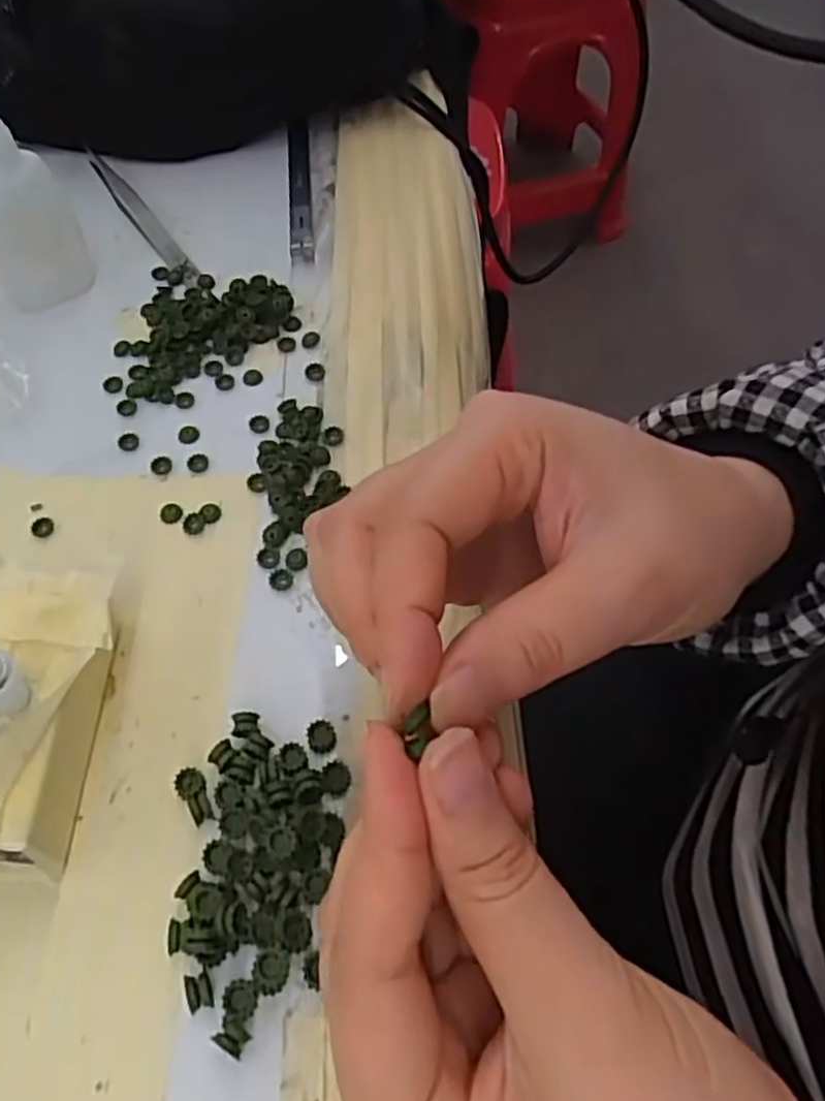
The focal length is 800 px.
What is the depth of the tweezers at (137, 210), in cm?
40.6
